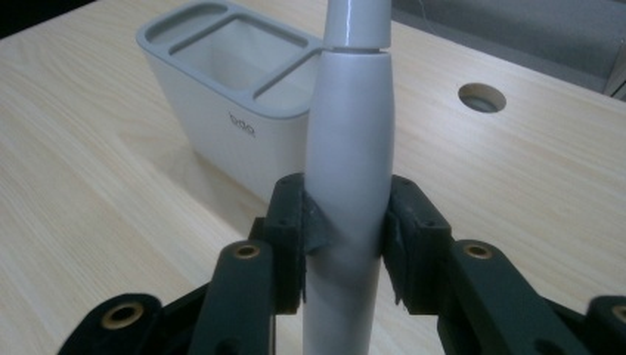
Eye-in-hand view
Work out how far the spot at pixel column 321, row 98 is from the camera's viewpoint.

0.083 meters.

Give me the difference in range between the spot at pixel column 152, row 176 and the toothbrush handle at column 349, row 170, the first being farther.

0.206 meters.

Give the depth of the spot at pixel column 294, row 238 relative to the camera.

0.073 meters.

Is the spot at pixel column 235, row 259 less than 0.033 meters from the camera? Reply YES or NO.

NO.

